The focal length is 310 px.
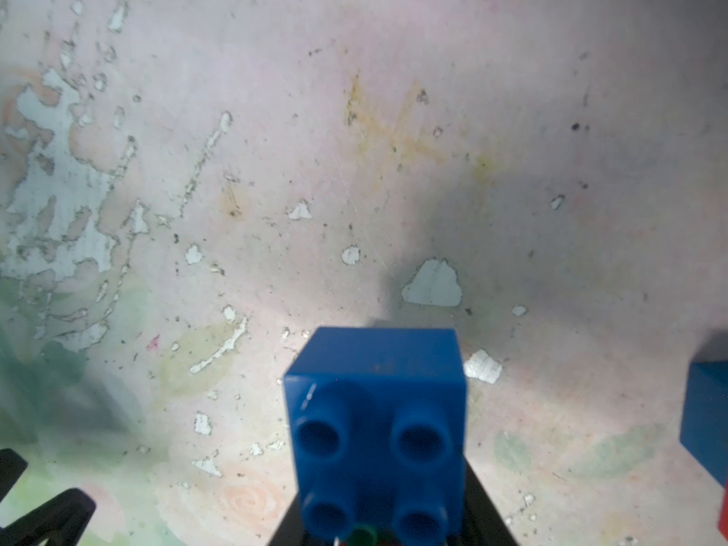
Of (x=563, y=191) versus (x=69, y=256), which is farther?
(x=69, y=256)

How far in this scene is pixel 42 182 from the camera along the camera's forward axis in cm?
13.4

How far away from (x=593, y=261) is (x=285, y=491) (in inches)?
6.47

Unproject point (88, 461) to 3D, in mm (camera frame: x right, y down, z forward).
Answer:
(-150, 96, 174)

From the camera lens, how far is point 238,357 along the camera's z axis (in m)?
0.138

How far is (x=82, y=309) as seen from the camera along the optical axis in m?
0.148

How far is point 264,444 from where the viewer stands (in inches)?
5.79

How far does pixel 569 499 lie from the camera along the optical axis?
4.83 inches

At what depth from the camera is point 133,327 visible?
0.145 m

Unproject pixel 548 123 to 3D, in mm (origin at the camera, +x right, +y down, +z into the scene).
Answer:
(57, -43, 92)

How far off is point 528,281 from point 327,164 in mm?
80

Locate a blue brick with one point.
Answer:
(374, 401)

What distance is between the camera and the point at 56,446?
176 millimetres

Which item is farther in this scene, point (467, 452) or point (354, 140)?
point (467, 452)

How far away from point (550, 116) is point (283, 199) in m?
0.091

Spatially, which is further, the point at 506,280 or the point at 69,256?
the point at 69,256

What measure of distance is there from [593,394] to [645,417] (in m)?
0.021

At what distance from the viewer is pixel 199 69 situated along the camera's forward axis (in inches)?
4.32
